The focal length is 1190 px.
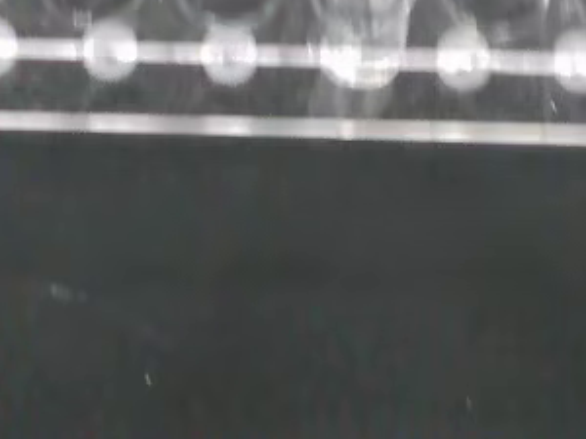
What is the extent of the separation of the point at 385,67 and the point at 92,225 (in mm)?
67

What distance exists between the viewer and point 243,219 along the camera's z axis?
23.1 centimetres

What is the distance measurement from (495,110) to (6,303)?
10.3cm

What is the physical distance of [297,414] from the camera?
22.0 cm

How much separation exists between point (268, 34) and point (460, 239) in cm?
5.7

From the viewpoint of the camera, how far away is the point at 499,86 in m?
0.243

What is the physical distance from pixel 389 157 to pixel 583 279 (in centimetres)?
4.4

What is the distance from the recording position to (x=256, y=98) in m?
0.239

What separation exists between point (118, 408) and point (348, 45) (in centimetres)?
8.5

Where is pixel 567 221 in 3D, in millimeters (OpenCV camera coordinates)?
(54, 0, 235)

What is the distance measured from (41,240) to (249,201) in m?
0.040

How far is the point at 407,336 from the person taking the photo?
0.741 ft

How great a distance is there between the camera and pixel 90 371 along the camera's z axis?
0.220m

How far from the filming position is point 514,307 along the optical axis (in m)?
0.229

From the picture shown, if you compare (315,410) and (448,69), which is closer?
(315,410)

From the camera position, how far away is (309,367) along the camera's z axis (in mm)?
223

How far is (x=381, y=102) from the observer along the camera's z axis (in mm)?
240

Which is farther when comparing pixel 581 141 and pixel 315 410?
pixel 581 141

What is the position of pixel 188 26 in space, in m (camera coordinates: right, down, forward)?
(-0.021, -0.039, 0.240)

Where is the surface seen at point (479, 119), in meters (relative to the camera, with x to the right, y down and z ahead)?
(0.038, -0.020, 0.241)

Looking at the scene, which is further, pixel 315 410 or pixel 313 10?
pixel 313 10
